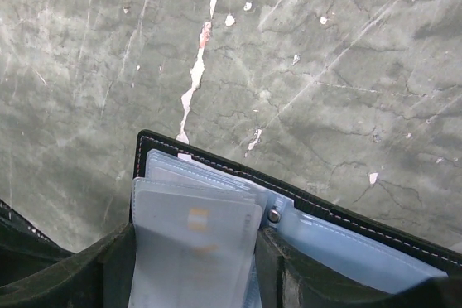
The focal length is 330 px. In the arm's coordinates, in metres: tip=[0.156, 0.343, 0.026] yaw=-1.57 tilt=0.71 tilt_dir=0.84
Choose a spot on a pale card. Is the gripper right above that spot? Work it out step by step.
Pale card: pixel (199, 272)
Where the gripper would land: (203, 228)
Error right in the picture ≈ 0.001 m
Error up in the picture ≈ -0.023 m
Picture right, in the arm's axes = (cos(yaw), sin(yaw)) = (cos(-1.57), sin(-1.57)) = (0.001, -1.000)
Picture up, in the arm's axes = (-sin(yaw), cos(yaw)) = (1.000, 0.001)
Move = error right × picture right + error up × picture up = 0.001 × (0.001, -1.000) + (-0.023) × (1.000, 0.001) = (-0.023, -0.001) m
Goal = tip + move = (0.156, 0.343) + (-0.023, -0.001) = (0.133, 0.342) m
Length of the move = √((-0.023)² + (-0.001)²) = 0.023 m
Lined up (within 0.02 m)? 0.023 ≥ 0.02, so no
